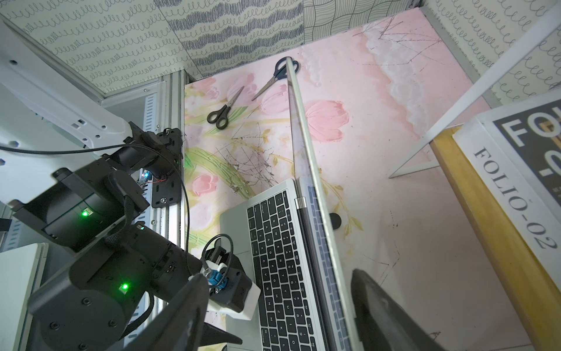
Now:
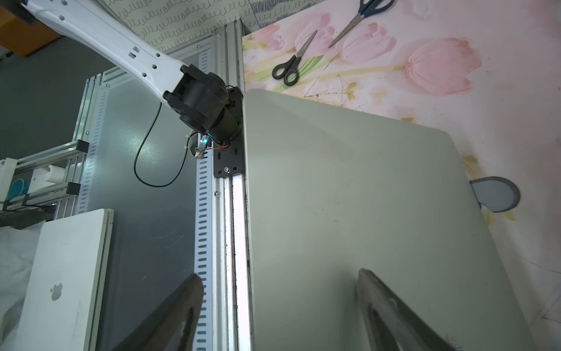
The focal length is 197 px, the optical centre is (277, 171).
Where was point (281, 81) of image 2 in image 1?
[214, 125]
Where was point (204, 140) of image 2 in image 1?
[145, 174]
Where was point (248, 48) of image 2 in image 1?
[189, 95]
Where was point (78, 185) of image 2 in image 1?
[9, 221]
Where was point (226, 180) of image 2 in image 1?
[163, 209]
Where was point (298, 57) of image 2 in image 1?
[228, 106]
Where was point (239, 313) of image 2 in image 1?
hidden
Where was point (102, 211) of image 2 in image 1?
[35, 246]
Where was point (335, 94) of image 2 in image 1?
[254, 138]
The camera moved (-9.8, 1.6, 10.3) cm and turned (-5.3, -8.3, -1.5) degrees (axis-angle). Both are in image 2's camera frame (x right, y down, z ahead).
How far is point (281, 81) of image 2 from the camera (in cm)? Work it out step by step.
Same point in image 1: (214, 125)
Lens distortion: small, but non-square pixels can throw off triangulation
Estimated depth ≈ 44.0 cm
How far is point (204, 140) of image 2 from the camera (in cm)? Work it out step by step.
Same point in image 1: (145, 174)
Lens distortion: small
Without the rotation = (145, 174) rotated by (5.3, 8.3, 1.5) degrees = (183, 153)
Disparity in x = 183 - 204 = -21 px
Pixels from centre = 183 - 277 = -94 px
Depth = (focal length × move right - pixels from centre × move ahead) / disparity = (197 × (-9.8) - (-94) × 10.3) / (-21) = (-1930.6 - (-968.2)) / (-21) = -962.4 / (-21) = 45.8 cm
